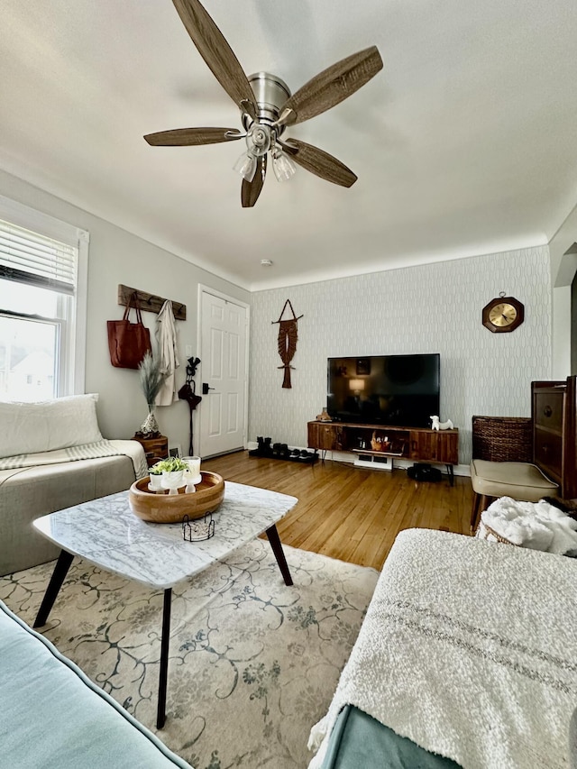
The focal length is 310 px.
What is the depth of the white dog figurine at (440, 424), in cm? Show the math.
Endpoints: (430, 428), (454, 428)
Real size ≈ 26.1 cm
Apparent size = 454 − 430 = 24 px
Distance = focal length × real size / apparent size = 310 × 26.1 / 24 = 337.1 cm
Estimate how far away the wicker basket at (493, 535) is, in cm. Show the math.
Endpoints: (481, 520), (517, 545)
Real size ≈ 17.7 cm
Apparent size = √((517 − 481)² + (545 − 520)²) = 44 px
Distance = focal length × real size / apparent size = 310 × 17.7 / 44 = 124.7 cm
